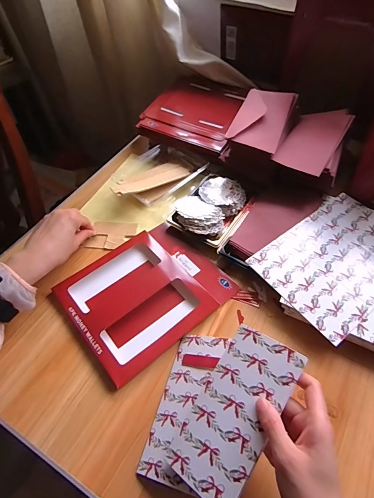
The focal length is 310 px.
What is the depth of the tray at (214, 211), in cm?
58.9
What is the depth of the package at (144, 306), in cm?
49.6
